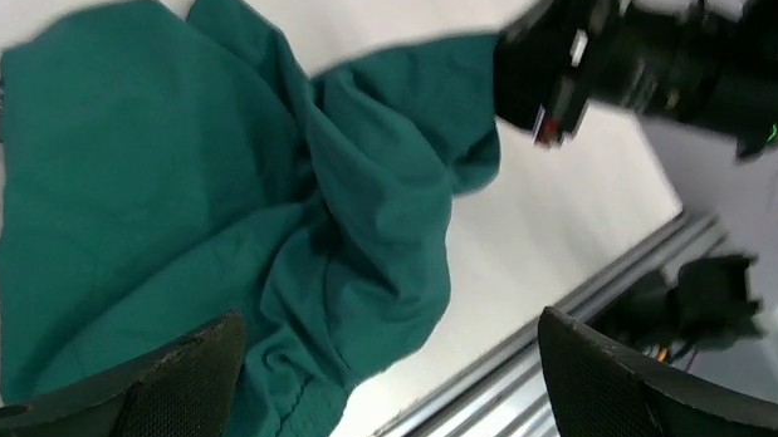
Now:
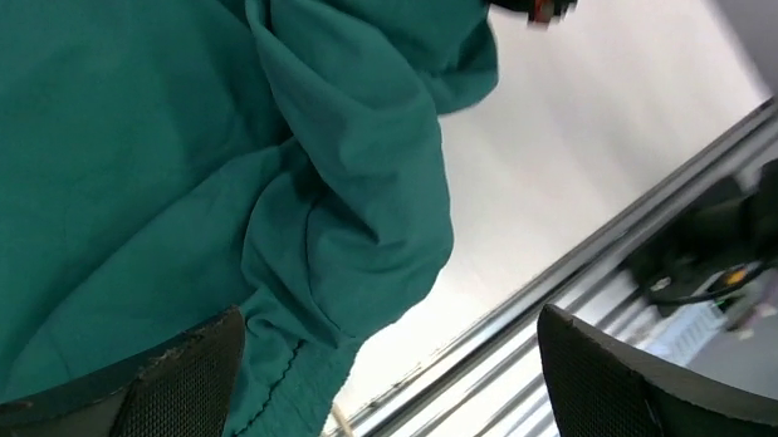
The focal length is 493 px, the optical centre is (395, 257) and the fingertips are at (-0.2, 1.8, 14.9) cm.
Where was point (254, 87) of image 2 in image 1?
[279, 151]
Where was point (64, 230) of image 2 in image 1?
[97, 257]
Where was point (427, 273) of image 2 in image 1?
[426, 326]
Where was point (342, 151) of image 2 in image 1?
[377, 216]
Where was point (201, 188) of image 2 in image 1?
[228, 233]
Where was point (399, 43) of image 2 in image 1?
[426, 136]
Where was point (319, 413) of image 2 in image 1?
out of view
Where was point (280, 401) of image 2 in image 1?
[289, 432]
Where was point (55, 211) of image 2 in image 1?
[92, 239]
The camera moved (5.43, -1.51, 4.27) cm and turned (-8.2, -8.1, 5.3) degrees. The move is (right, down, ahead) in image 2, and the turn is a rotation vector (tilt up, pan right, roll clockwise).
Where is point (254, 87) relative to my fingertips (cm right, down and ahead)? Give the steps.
In image 1: (279, 151)
Lens distortion: small
Without the rotation = (279, 151) rotated by (8.2, 8.1, -5.3) degrees = (335, 86)
Shift in x = 335 - 254 = 81 px
Pixels from centre = 335 - 395 = -60 px
Depth = (focal length · move right - pixels from centre · move ahead) / shift = (493 · 5.43 - (-60) · 4.27) / 81 = (2676.99 - (-256.2)) / 81 = 2933.19 / 81 = 36.2 cm
Right of the camera ≈ -10.4 cm
Down from the camera ≈ -12.7 cm
From the fingertips = (right, down, depth) - fingertips = (-10.4, -12.7, 36.2) - (-0.2, 1.8, 14.9) = (-10.2, -14.5, 21.3) cm
Between the fingers? no
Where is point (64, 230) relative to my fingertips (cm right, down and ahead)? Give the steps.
In image 1: (97, 257)
Lens distortion: small
Without the rotation = (97, 257) rotated by (8.2, 8.1, -5.3) degrees = (182, 211)
Shift in x = 182 - 64 = 118 px
Pixels from centre = 182 - 395 = -213 px
Depth = (focal length · move right - pixels from centre · move ahead) / shift = (493 · 5.43 - (-213) · 4.27) / 118 = (2676.99 - (-909.51)) / 118 = 3586.5 / 118 = 30.4 cm
Right of the camera ≈ -20.7 cm
Down from the camera ≈ -1.7 cm
From the fingertips = (right, down, depth) - fingertips = (-20.7, -1.7, 30.4) - (-0.2, 1.8, 14.9) = (-20.5, -3.5, 15.5) cm
Between the fingers? no
